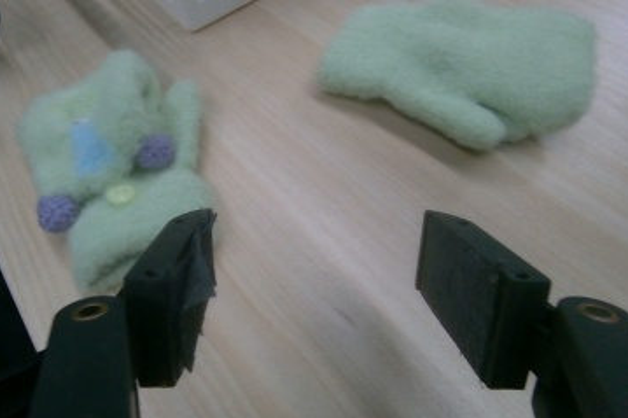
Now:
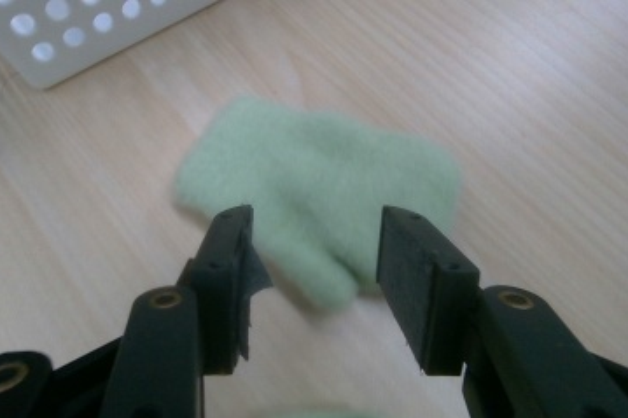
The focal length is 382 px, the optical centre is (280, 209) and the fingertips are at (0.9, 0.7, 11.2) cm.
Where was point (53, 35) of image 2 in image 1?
out of view
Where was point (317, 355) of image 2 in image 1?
[471, 200]
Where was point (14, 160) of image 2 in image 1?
[174, 79]
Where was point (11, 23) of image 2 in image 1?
out of view
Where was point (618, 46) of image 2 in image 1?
out of view
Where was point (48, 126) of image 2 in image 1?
[199, 55]
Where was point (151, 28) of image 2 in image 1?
out of view
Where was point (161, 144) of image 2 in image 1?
[295, 57]
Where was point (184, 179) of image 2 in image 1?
[328, 61]
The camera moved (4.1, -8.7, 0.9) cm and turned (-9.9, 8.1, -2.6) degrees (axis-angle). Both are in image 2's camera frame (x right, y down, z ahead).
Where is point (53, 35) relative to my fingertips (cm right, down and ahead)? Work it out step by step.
In image 1: out of view, so can't triangulate
Estimated depth ≈ 16.6 cm
Right of the camera ≈ -10.0 cm
Down from the camera ≈ -7.7 cm
From the fingertips = (right, down, depth) - fingertips = (-10.0, -7.7, 16.6) - (0.9, 0.7, 11.2) = (-10.9, -8.4, 5.4) cm
If I closed now, would that point be between the fingertips? no
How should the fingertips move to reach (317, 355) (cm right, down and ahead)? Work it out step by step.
In image 1: (471, 200)
Lens distortion: small
Without the rotation = (471, 200) rotated by (9.9, -8.1, 2.6) degrees = (412, 143)
Parallax in y = 143 - 355 = -212 px
Pixels from centre = 143 - 209 = -66 px
Depth = (focal length · move down - pixels from centre · move ahead) / parallax = (382 · (-8.7) - (-66) · 0.9) / (-212) = (-3323.4 - (-59.4)) / (-212) = -3264 / (-212) = 15.4 cm
Right of the camera = (x - centre x) · depth / focal length = (317 - 280) · 15.4 / 382 = 1.5 cm
Down from the camera = (y - centre y) · depth / focal length = (355 - 209) · 15.4 / 382 = 5.9 cm
From the fingertips = (right, down, depth) - fingertips = (1.5, 5.9, 15.4) - (0.9, 0.7, 11.2) = (0.6, 5.2, 4.2) cm
If I closed now, would that point be between the fingertips? no
